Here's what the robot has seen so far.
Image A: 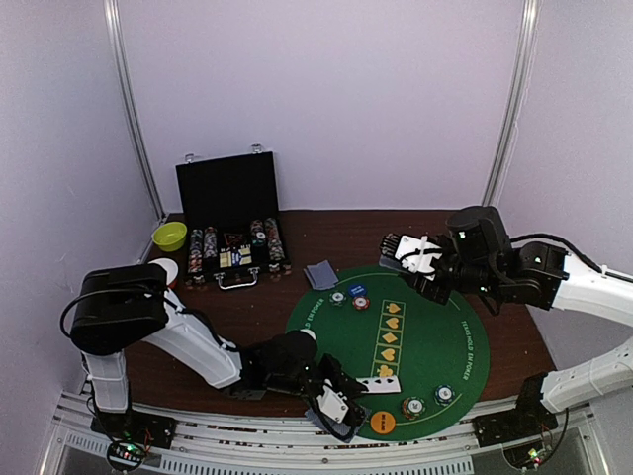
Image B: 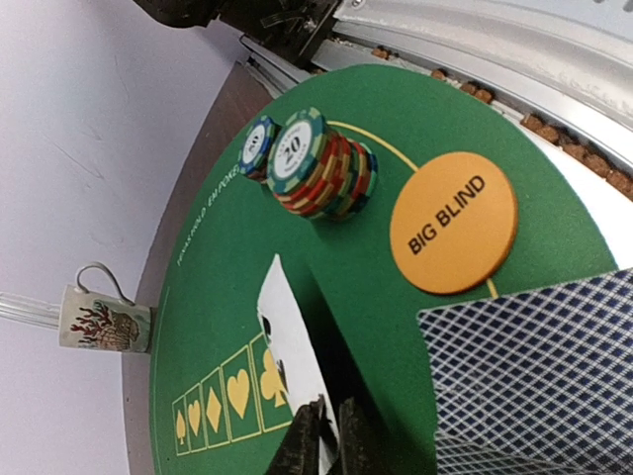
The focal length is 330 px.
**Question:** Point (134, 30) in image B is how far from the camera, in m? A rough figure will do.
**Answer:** About 0.37m from the camera.

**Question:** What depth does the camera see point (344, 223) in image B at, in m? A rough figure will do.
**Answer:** Around 0.15m.

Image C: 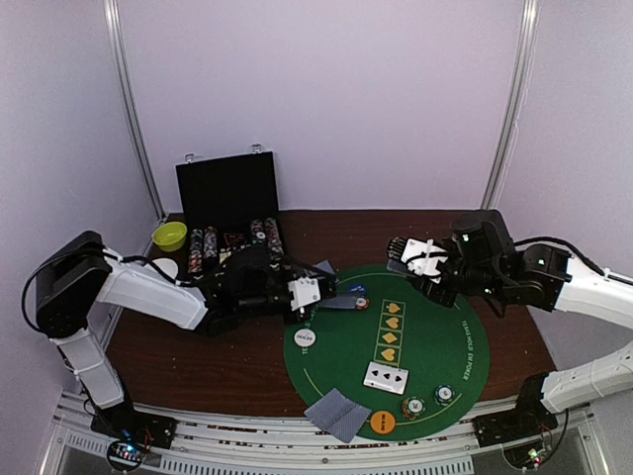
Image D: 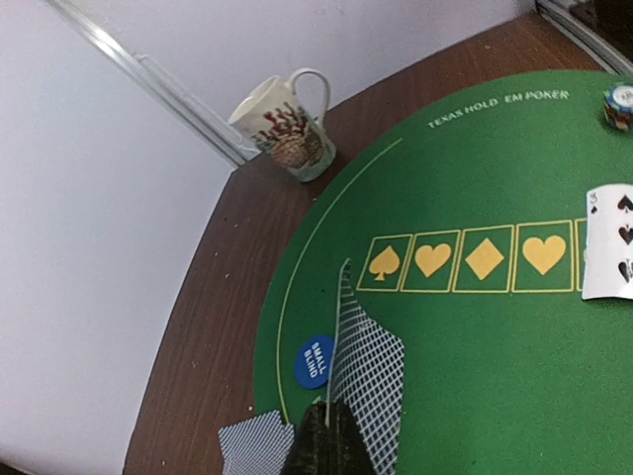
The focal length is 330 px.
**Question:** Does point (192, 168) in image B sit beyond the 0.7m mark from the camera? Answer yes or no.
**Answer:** No

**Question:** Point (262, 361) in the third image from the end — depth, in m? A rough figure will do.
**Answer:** Looks like 0.18m.

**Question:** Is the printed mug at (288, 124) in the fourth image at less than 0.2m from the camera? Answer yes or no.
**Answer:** No

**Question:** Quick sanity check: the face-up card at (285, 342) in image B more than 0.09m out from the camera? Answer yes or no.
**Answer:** Yes

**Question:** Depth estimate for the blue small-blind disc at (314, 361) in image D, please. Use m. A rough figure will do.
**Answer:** Maybe 0.27m.

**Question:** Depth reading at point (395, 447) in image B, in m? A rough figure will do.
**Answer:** About 0.10m from the camera.

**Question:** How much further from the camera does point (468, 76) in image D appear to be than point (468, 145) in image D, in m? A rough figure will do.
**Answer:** By about 0.07m.

